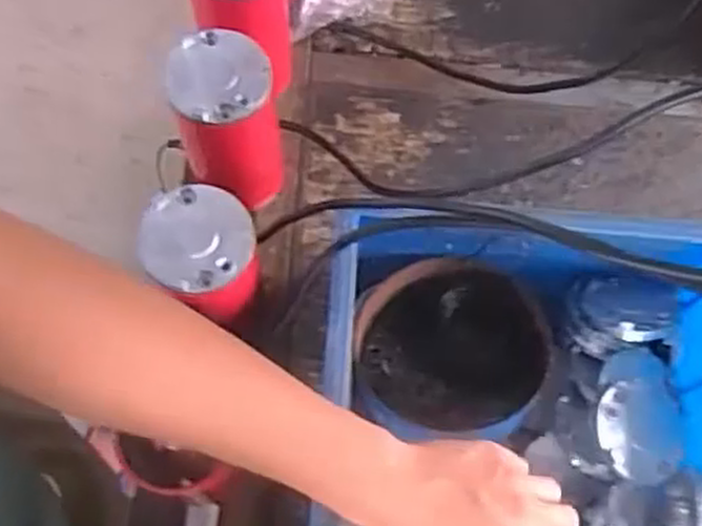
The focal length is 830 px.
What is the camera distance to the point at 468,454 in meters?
0.503

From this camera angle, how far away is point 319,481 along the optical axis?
0.453 m

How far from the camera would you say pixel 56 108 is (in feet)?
5.741

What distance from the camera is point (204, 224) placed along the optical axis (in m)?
0.563

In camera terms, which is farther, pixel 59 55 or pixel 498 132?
pixel 59 55

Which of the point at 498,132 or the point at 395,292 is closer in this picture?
the point at 395,292

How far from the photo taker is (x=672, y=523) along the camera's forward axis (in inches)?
23.08

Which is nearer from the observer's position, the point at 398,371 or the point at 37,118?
the point at 398,371

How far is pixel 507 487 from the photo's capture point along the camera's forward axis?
1.630ft

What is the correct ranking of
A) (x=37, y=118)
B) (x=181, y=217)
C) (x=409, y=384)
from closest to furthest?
(x=181, y=217)
(x=409, y=384)
(x=37, y=118)

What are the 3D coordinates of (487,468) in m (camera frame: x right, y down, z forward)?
(0.083, 0.125, 0.498)

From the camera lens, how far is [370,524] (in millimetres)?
467

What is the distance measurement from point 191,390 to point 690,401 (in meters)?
0.409

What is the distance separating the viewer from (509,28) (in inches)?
32.58

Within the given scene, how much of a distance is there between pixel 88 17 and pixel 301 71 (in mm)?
1185

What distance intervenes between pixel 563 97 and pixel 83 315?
22.01 inches

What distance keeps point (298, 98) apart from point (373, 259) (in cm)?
21.3

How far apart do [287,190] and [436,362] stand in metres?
0.221

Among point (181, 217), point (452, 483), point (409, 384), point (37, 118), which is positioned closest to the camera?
point (452, 483)

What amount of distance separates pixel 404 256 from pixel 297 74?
0.254m

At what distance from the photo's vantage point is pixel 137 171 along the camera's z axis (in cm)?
173.4

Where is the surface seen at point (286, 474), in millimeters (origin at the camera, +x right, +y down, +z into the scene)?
(-35, 114, 448)

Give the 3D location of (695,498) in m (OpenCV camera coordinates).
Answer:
(0.239, 0.164, 0.566)
